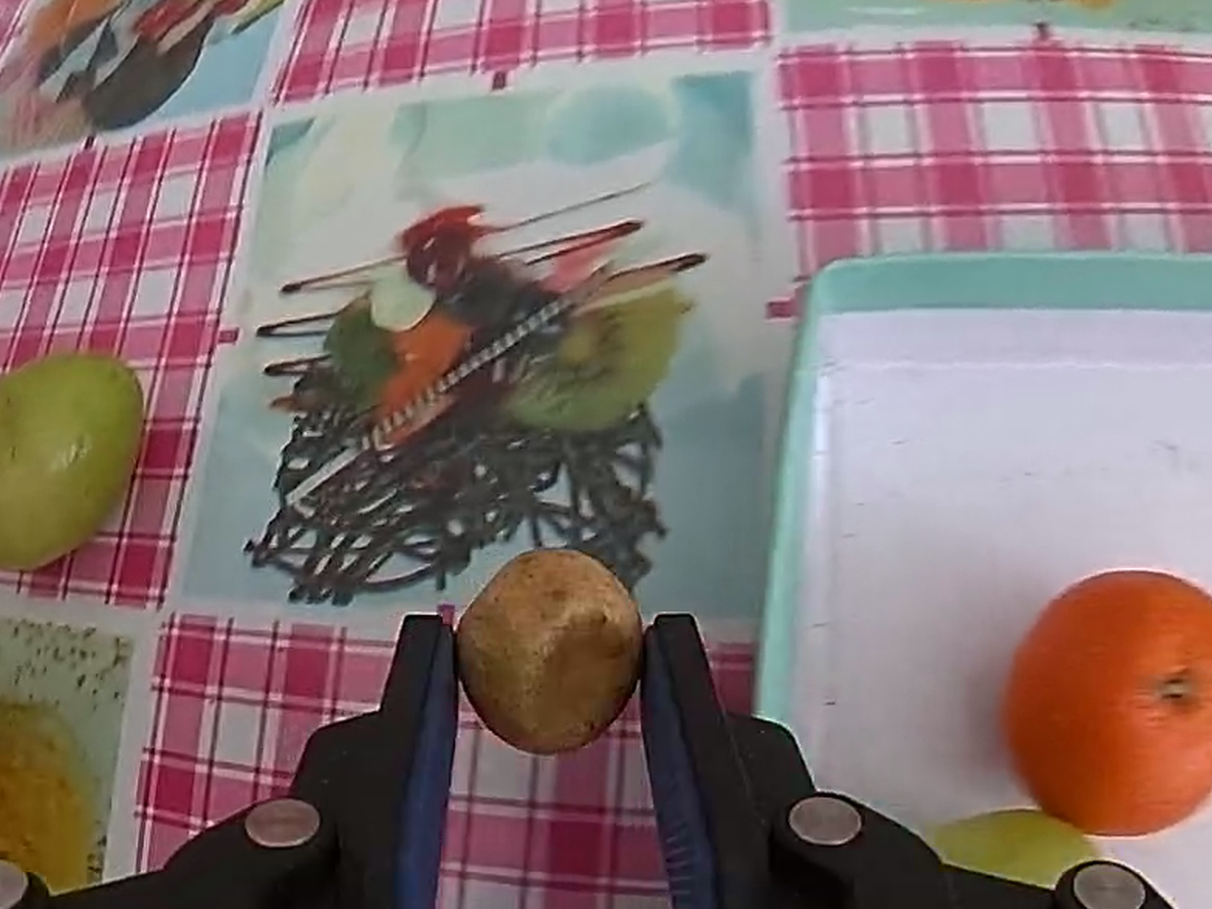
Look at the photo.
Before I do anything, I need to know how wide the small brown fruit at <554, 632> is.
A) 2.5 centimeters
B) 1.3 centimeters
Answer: A)
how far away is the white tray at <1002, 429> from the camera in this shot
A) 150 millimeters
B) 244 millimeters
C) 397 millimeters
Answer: A)
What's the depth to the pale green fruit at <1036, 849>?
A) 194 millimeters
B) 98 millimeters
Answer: B)
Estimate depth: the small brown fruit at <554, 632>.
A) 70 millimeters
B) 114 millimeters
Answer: B)
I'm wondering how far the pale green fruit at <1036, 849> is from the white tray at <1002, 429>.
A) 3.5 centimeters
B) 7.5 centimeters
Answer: B)
